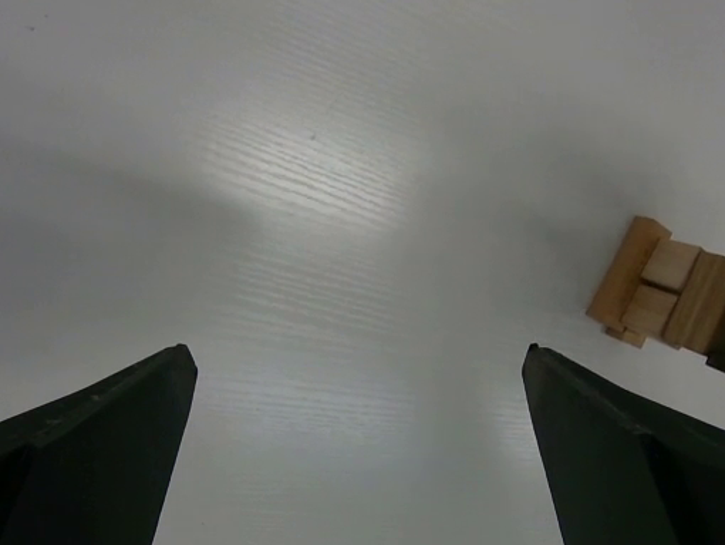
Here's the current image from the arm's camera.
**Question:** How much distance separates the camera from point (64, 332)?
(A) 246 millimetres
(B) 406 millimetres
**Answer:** (A)

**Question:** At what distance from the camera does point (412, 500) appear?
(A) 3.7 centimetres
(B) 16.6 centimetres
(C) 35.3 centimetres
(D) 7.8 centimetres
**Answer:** (C)

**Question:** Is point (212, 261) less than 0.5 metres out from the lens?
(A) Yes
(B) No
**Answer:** (A)

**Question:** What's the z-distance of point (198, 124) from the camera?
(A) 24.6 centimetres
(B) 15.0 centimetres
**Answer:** (A)

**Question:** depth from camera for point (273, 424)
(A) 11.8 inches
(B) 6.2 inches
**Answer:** (A)

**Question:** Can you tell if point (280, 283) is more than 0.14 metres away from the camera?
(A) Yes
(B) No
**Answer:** (A)

